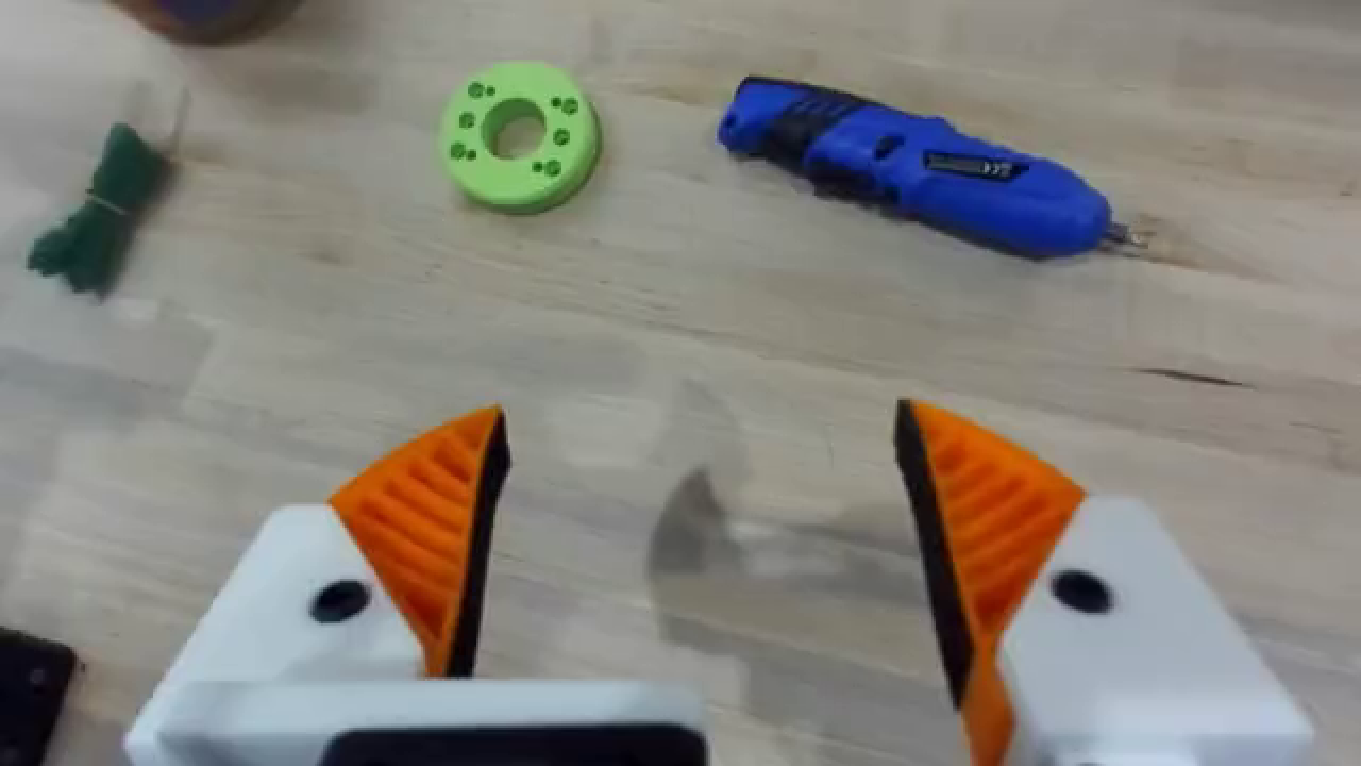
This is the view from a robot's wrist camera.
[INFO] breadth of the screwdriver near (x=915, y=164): 5.2 centimetres
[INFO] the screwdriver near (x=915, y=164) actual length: 22.2 centimetres
